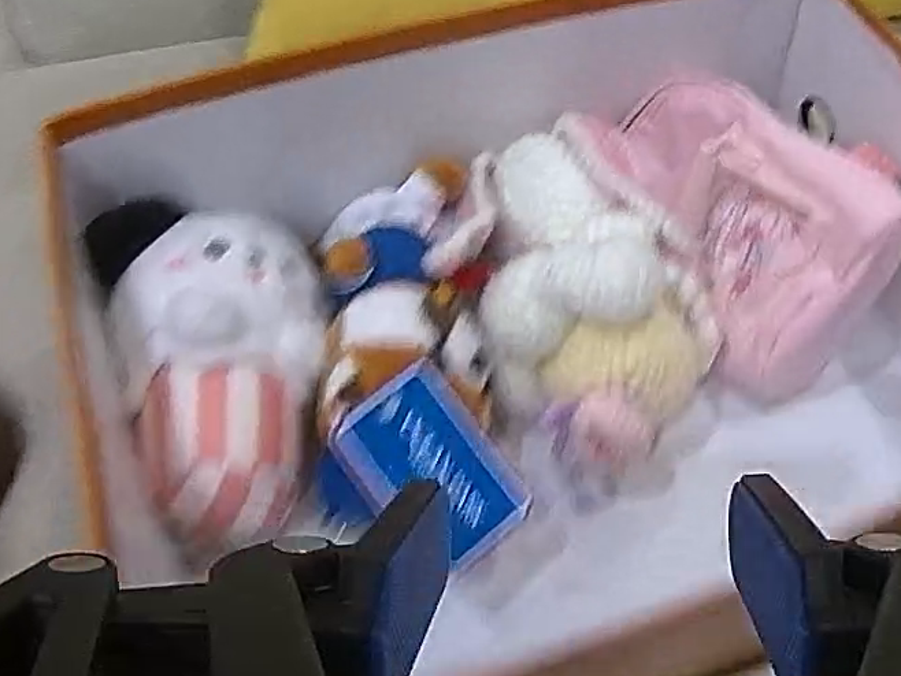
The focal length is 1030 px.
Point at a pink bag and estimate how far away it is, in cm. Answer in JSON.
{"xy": [797, 225], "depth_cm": 34.3}
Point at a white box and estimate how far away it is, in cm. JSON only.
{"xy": [318, 112], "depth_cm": 33.3}
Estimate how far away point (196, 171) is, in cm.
32.1
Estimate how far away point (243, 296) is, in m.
0.301
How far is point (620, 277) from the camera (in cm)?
32.1
